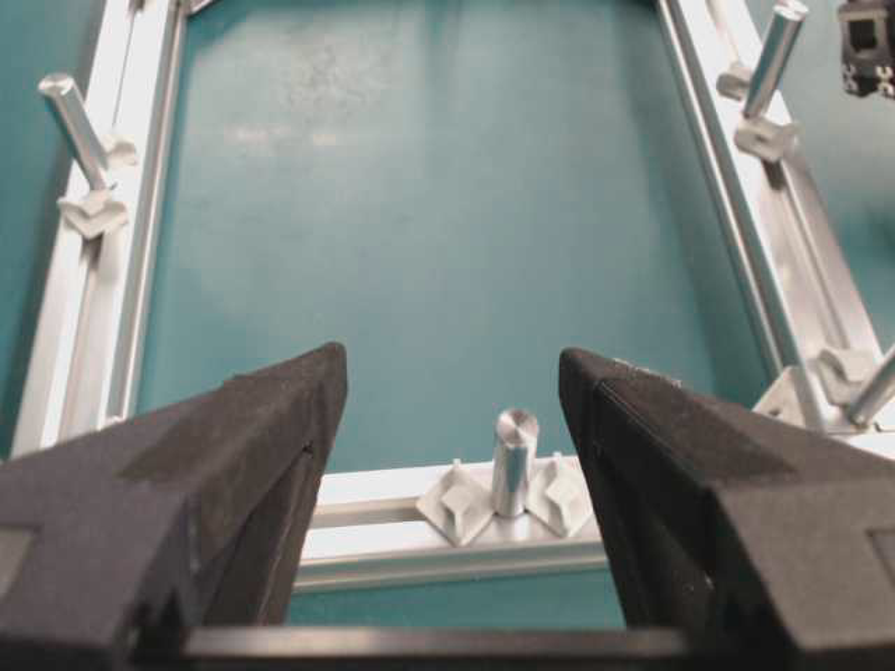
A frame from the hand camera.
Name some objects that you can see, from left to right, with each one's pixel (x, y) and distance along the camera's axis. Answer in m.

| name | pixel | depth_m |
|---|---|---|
| silver metal rod | [62, 94] | 0.315 |
| silver metal bracket | [456, 505] | 0.276 |
| silver metal rod | [516, 431] | 0.237 |
| silver metal bracket | [558, 496] | 0.276 |
| silver metal rod | [781, 31] | 0.331 |
| aluminum frame | [803, 298] | 0.322 |
| silver metal bracket | [842, 372] | 0.297 |
| silver metal rod | [878, 389] | 0.275 |

